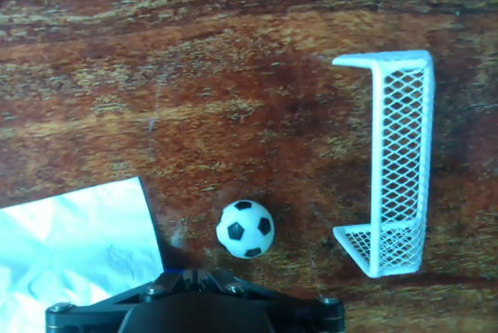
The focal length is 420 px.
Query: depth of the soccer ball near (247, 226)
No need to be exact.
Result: 10 in
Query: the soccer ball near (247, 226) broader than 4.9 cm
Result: no
